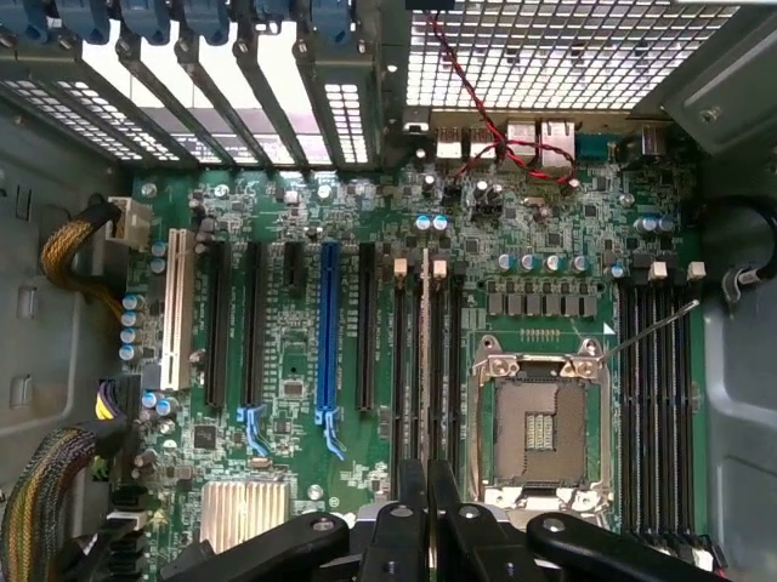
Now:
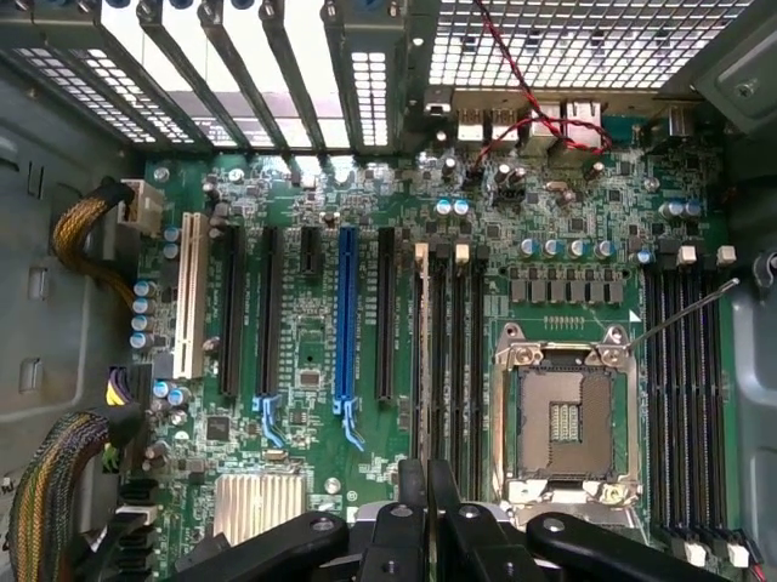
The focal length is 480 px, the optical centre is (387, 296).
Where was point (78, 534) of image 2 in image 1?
[70, 539]
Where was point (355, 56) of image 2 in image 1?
[328, 87]
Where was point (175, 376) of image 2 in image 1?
[162, 387]
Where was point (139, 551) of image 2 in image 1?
[129, 554]
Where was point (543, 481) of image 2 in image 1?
[518, 489]
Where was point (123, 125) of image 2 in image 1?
[109, 145]
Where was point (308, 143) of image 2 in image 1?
[291, 160]
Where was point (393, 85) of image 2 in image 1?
[369, 110]
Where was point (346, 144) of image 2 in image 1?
[328, 161]
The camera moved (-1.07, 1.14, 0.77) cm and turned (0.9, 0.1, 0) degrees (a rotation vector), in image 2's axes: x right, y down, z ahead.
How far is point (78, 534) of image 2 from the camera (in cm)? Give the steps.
Match in image 1: (70, 539)
Lens distortion: small
With the camera's turn undone = (70, 539) rotated by (-0.9, -0.1, 0) degrees = (66, 549)
Shift in y = 549 - 534 = 15 px
Pixels from centre = 549 - 296 = 253 px
Depth = (focal length * move down - pixels from centre * move ahead) / shift = (480 * 1.14 - 253 * 0.77) / 15 = (547.2 - 194.81) / 15 = 352.39 / 15 = 23.5 cm
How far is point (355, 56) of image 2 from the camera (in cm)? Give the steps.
Match in image 1: (328, 87)
Lens distortion: small
With the camera's turn undone = (328, 87) rotated by (-0.9, -0.1, 0) degrees = (328, 96)
Shift in y = 96 - 56 = 40 px
Pixels from centre = 96 - 296 = -200 px
Depth = (focal length * move down - pixels from centre * move ahead) / shift = (480 * 1.14 - (-200) * 0.77) / 40 = (547.2 - (-154)) / 40 = 701.2 / 40 = 17.5 cm
